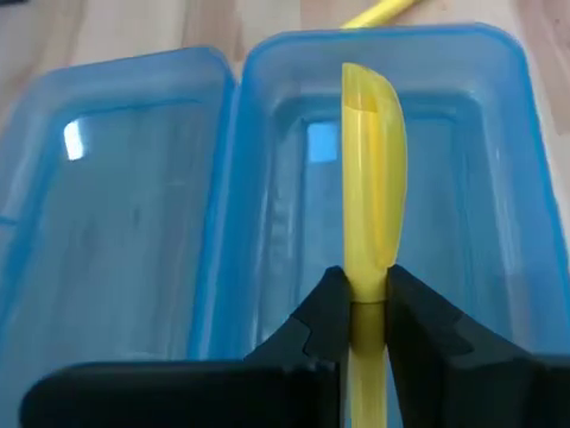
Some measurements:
- depth at pixel (82,270): 0.217 m
- pixel (380,388) depth: 0.095 m
- depth of pixel (254,41): 0.255 m
